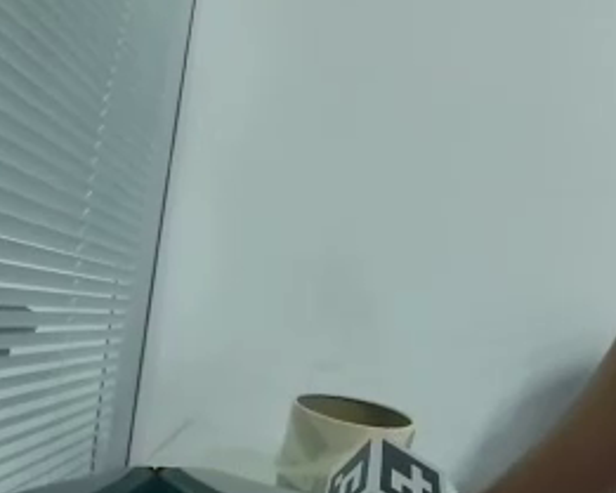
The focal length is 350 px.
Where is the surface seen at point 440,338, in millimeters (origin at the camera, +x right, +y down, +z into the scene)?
(302, 197, 821)

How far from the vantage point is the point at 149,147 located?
545 mm

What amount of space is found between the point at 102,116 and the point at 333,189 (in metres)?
0.525

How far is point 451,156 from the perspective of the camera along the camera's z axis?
852 millimetres

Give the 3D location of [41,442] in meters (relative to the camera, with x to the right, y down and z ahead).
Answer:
(-0.296, 0.233, 0.295)

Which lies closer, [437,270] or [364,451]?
[364,451]

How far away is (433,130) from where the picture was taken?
85.3 cm

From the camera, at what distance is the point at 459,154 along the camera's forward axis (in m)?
0.853

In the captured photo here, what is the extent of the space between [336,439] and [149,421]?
0.322m

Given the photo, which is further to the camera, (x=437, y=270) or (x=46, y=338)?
(x=437, y=270)

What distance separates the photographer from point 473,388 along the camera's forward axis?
0.819 meters

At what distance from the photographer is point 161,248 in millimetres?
548

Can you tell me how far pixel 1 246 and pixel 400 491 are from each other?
0.383 metres

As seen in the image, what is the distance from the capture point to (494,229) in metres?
0.845

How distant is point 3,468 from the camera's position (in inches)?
9.08

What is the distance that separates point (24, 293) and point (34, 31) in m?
0.286

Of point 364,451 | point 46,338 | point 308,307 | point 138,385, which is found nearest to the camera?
point 364,451

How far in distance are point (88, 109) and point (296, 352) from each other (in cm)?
63.8

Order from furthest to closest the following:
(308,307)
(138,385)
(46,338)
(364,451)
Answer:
1. (308,307)
2. (138,385)
3. (46,338)
4. (364,451)

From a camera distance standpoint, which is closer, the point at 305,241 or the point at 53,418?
the point at 53,418

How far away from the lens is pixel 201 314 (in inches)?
30.74

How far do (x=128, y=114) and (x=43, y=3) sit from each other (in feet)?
0.688

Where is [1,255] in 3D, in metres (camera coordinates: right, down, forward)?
(-0.283, 0.001, 0.251)
